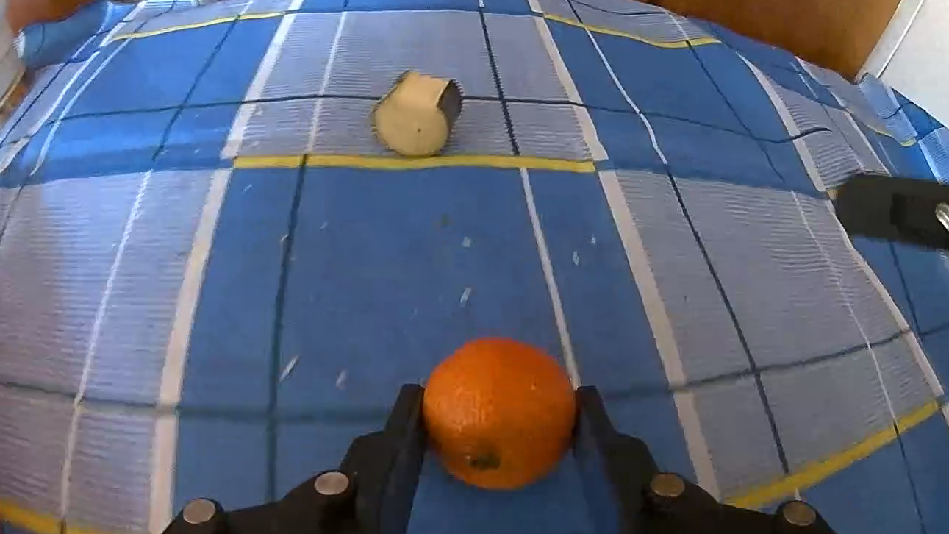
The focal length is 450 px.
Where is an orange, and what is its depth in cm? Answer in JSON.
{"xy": [498, 404], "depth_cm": 9.7}
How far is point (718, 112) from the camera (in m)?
0.264
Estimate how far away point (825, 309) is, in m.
0.185
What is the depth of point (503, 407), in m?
0.097
